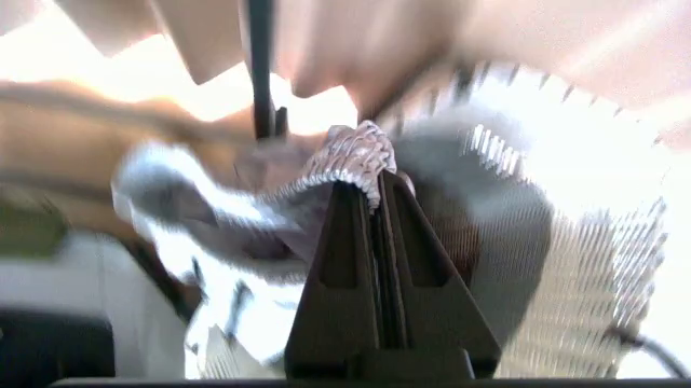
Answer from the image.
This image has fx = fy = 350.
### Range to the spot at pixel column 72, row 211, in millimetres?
646 mm.

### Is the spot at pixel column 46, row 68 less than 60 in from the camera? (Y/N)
Y.

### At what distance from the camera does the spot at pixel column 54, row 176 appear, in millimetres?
645 mm.

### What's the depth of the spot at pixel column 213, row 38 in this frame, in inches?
24.2 in.

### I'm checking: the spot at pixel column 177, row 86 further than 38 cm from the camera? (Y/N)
Y.

